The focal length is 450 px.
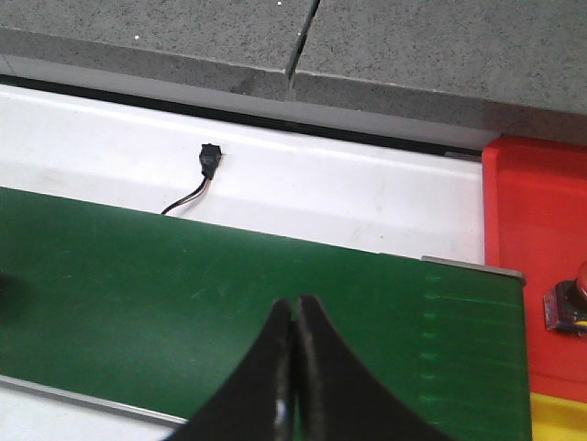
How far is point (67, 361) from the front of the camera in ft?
1.053

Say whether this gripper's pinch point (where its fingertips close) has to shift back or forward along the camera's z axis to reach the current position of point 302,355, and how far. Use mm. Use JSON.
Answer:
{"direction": "back", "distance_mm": 28}

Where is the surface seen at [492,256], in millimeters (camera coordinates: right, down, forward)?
(178, 41, 402)

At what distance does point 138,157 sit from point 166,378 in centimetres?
27.7

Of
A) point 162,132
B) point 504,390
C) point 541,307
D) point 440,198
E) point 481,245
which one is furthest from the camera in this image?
point 162,132

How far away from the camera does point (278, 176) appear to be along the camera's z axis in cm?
49.2

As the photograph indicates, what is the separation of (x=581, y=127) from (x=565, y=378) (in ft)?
0.732

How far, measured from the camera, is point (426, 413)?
0.981ft

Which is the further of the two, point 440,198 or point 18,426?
point 440,198

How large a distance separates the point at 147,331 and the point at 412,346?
7.56 inches

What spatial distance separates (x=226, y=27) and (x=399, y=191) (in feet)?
0.838

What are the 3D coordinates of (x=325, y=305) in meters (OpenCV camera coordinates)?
(0.026, 0.072, 0.340)

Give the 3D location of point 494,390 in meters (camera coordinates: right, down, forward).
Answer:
(0.137, 0.121, 0.305)

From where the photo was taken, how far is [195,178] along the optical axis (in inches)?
19.38

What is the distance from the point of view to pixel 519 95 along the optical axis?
1.387 ft

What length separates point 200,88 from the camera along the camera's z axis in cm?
51.1

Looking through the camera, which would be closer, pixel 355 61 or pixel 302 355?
pixel 302 355

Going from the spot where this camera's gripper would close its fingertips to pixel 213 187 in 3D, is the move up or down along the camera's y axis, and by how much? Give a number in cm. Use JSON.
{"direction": "up", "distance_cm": 5.6}

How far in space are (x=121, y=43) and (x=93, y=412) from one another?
1.157ft

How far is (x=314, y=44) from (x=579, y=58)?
263 mm

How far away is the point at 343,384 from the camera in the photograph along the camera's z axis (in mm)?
75

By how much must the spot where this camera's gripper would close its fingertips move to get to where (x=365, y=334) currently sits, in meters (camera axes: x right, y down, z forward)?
(0.051, 0.058, 0.211)

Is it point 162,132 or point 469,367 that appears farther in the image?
point 162,132

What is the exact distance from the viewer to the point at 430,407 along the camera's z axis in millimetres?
301

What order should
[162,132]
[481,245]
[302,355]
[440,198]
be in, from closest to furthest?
[302,355]
[481,245]
[440,198]
[162,132]

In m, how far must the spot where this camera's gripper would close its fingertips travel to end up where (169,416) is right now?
0.229

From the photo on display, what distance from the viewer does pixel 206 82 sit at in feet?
1.582
